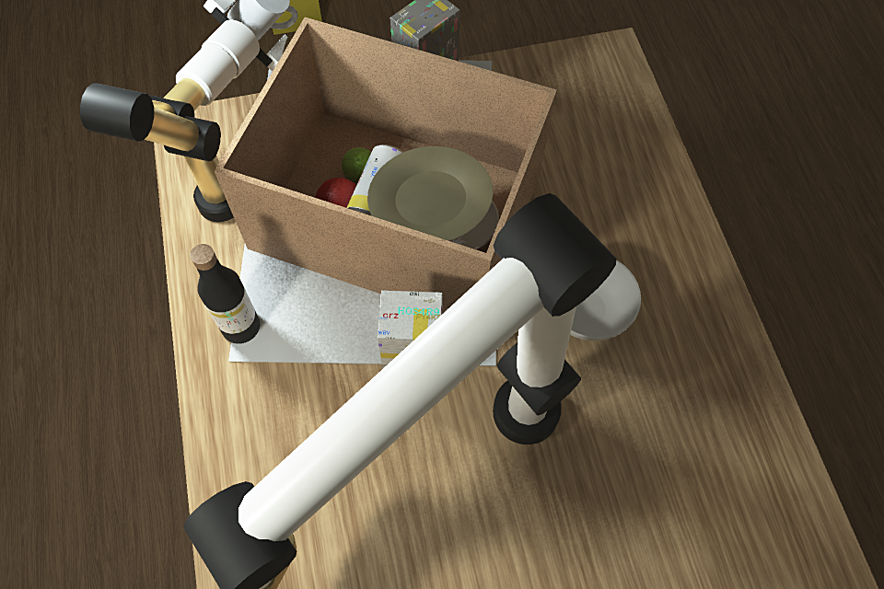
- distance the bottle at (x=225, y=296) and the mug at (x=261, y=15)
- approx. 1.6 ft
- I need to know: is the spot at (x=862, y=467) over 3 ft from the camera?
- yes
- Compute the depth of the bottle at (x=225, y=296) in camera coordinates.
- approx. 3.7 ft
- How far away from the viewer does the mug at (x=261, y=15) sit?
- approx. 4.3 ft
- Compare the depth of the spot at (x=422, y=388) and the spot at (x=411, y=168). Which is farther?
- the spot at (x=411, y=168)
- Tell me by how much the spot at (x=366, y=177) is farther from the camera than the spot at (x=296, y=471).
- approx. 1.7 ft
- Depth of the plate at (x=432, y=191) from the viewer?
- approx. 4.0 ft
